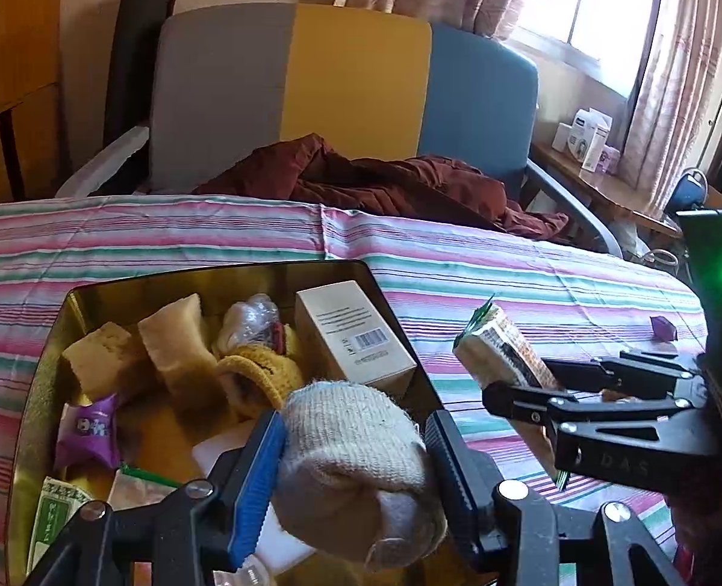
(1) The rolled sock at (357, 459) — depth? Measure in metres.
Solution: Roughly 0.091 m from the viewpoint.
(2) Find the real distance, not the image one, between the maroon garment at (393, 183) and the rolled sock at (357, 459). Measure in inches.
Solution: About 23.5 in.
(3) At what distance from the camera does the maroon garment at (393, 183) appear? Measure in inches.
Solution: Looks like 25.0 in.
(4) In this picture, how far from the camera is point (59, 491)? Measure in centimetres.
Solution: Roughly 14.3 cm.
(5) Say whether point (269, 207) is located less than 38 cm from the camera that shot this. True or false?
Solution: false
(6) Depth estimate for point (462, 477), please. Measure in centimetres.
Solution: The camera is 8.0 cm from point (462, 477).
